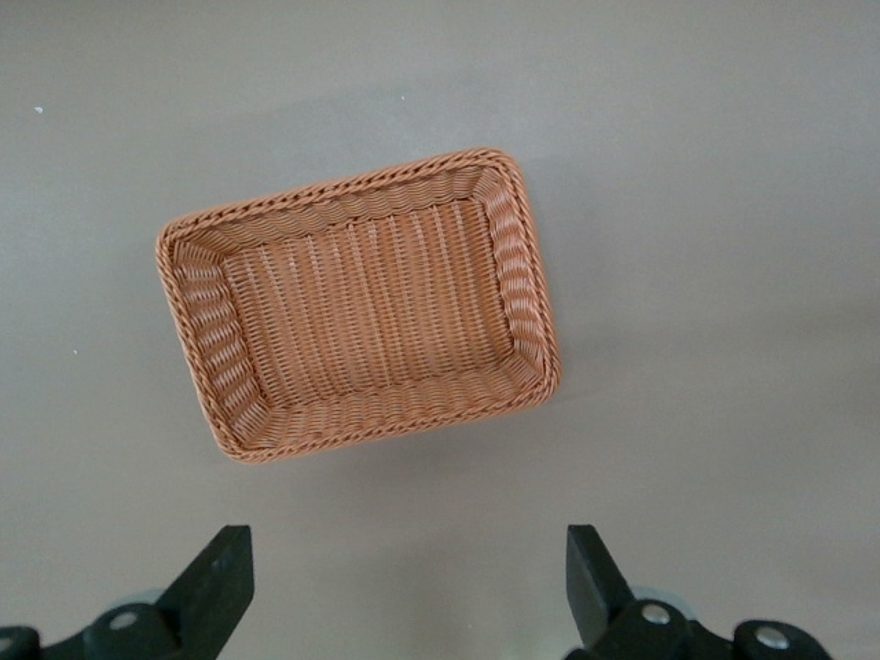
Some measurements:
the 3d offset from hand to the brown basket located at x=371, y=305 in hand frame
Answer in a sentence. -> The brown basket is 6.5 cm to the left, 5.9 cm up and 39.1 cm forward.
